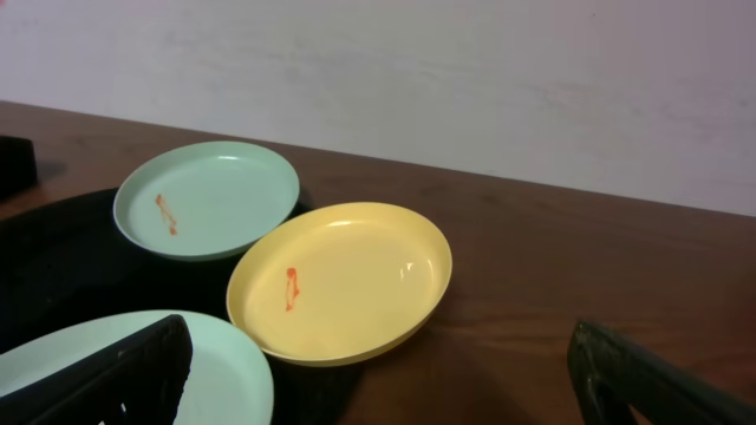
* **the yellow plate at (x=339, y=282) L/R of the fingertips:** left
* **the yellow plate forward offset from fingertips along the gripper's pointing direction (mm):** 199
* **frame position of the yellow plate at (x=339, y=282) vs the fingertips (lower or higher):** higher
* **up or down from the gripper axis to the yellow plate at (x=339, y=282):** down
